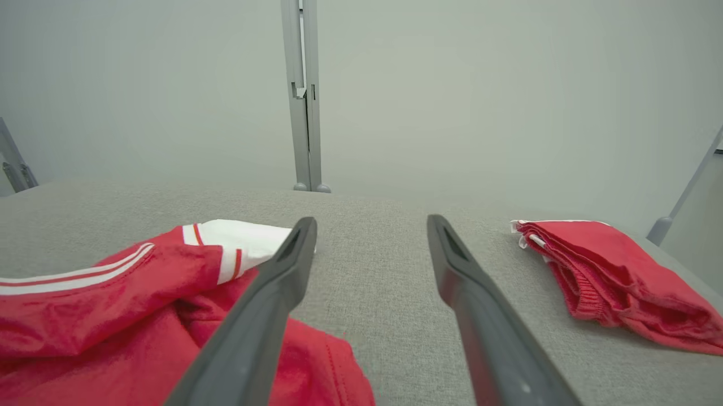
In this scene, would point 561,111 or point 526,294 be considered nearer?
point 526,294

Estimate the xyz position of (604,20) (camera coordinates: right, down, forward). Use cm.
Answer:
(51.0, -38.0, 54.9)

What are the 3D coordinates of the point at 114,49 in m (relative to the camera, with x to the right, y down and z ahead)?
(-0.634, -0.392, 0.684)

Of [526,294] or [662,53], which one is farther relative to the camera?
[662,53]

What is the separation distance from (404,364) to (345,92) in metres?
0.61

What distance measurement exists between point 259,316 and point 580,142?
83.8cm

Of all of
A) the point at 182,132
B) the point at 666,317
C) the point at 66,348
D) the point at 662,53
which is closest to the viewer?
the point at 66,348

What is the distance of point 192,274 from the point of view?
20.3cm

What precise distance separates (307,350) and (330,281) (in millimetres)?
95

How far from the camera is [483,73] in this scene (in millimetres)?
620

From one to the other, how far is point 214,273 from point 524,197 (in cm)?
76.9

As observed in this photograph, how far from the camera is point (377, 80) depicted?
0.65 meters

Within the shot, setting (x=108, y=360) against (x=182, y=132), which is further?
(x=182, y=132)

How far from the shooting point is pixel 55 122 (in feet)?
2.62

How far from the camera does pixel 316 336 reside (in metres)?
0.19

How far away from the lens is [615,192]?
0.71m

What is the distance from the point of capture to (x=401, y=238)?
342mm

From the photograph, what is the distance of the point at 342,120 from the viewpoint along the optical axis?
2.303ft

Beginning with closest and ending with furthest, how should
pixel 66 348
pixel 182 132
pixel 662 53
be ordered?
1. pixel 66 348
2. pixel 662 53
3. pixel 182 132

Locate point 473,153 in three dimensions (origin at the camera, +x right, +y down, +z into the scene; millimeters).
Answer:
(286, -121, 703)

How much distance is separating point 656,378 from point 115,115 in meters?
1.16

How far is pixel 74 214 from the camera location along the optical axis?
0.36 m

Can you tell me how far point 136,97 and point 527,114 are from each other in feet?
3.32
